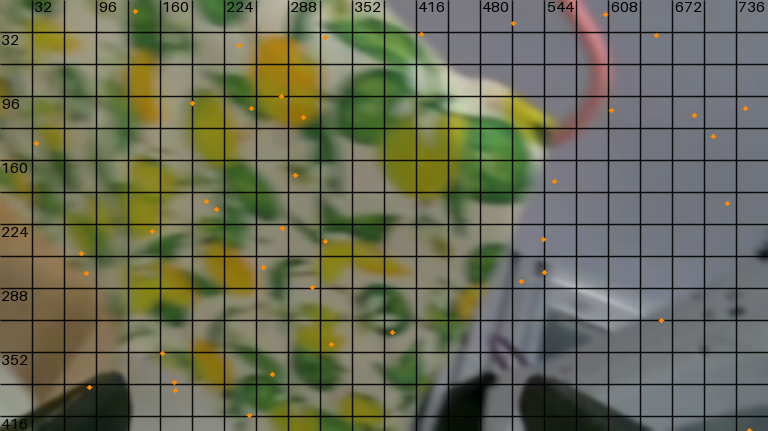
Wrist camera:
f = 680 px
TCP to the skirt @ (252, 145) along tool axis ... 8 cm.
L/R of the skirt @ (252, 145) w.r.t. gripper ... Left.
